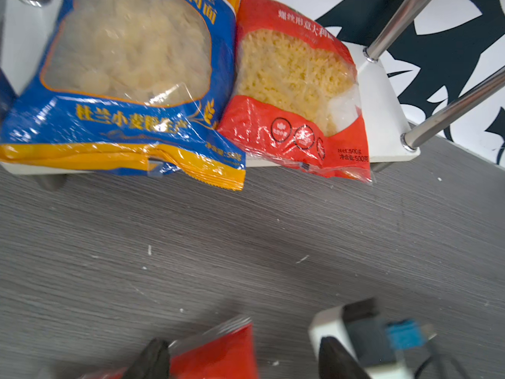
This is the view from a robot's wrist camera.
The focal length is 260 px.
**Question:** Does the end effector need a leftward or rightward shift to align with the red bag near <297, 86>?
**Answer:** Right for the red bag near <297, 86>.

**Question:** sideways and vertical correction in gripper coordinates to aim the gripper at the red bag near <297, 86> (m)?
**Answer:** It's 0.061 m to the right and 0.074 m up in the gripper's frame.

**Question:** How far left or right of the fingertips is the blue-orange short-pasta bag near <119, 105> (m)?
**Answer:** Just about 0.086 m to the left.

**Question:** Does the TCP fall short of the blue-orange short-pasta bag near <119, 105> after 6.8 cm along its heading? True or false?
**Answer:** true

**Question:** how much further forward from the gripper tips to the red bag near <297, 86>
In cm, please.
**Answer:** Roughly 22.9 cm.

